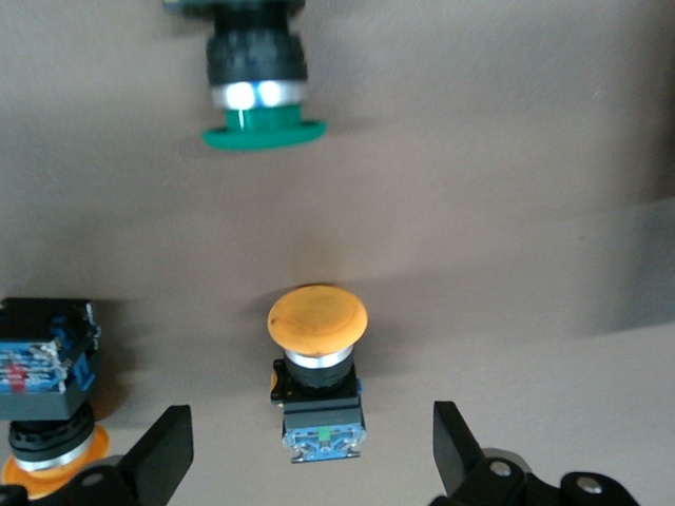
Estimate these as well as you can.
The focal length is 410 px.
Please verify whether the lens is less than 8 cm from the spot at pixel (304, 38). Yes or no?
no

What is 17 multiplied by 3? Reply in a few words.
It is 51.

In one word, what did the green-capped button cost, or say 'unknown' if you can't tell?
Unknown

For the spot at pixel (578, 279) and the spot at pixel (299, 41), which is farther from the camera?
the spot at pixel (578, 279)

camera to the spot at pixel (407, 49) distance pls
13.8 cm

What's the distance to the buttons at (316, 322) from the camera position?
15.6 cm

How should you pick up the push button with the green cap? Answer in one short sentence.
Grip it gently by its solid body and avoid squeezing its cap.

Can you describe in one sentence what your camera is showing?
I see mushroom-shaped push buttons with colored caps lying on a plain pale surface, with the black fingers of my gripper at the bottom edge.

